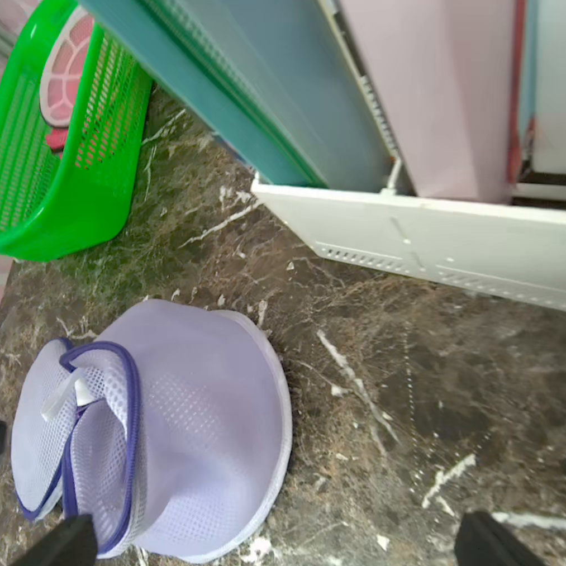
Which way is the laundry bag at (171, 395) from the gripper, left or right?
left

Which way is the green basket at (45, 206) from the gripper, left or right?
left

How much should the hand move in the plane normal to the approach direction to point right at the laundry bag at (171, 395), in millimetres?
left: 56 millimeters / down: 38 millimeters

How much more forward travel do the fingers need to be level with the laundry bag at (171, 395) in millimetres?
106 millimeters

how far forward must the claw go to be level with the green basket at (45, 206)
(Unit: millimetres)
295 millimeters

